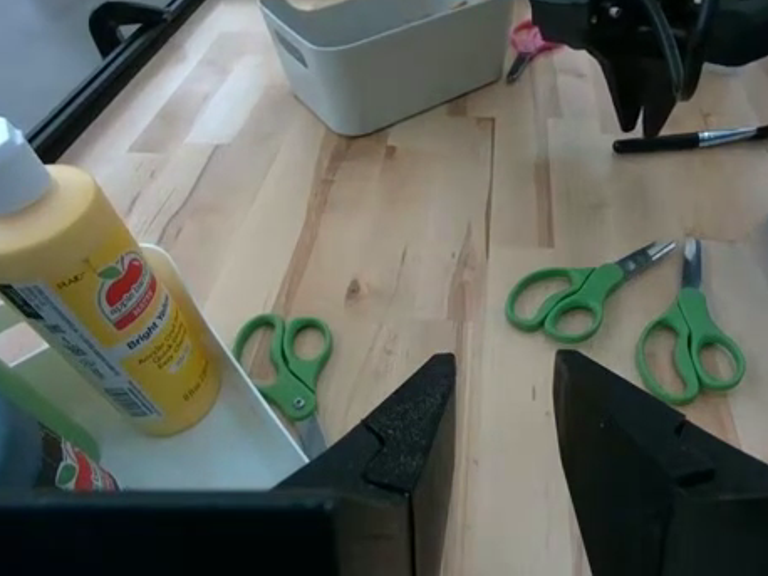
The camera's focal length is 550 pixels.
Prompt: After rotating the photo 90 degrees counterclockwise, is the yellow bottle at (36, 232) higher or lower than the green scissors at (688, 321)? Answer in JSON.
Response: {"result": "lower"}

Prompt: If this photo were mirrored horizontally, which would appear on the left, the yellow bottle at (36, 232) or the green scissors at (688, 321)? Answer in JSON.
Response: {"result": "the green scissors"}

